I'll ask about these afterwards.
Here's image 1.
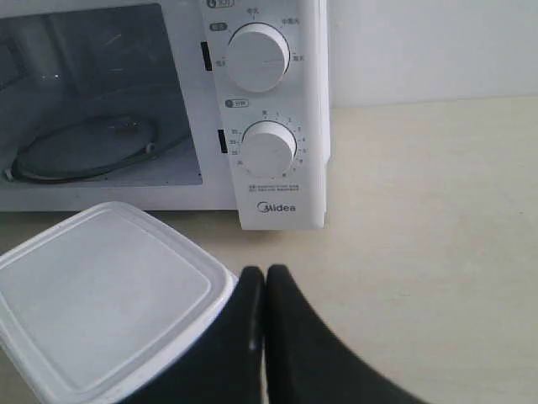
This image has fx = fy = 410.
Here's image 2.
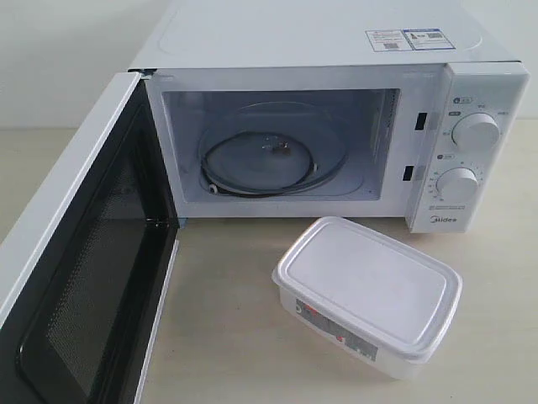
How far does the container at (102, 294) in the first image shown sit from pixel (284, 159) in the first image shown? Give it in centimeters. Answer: 16.7 centimetres
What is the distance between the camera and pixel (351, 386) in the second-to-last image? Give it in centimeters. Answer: 6.3 centimetres
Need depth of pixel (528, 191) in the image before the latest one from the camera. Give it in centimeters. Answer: 42.9 centimetres
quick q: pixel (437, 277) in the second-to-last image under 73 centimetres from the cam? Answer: yes
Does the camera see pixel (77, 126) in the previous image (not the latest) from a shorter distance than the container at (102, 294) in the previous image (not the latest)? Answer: no
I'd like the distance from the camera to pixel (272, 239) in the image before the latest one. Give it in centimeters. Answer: 41.3 centimetres
